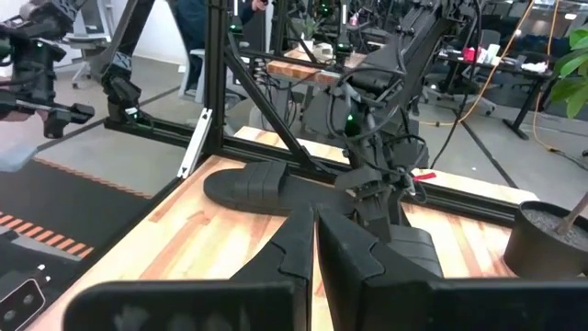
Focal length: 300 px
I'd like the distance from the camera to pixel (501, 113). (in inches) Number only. 168.8
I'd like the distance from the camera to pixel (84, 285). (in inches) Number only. 14.2
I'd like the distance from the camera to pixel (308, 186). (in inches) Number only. 22.3
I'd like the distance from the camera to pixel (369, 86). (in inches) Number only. 16.5
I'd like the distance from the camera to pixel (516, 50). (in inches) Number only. 143.5
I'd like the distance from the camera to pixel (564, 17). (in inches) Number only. 135.4
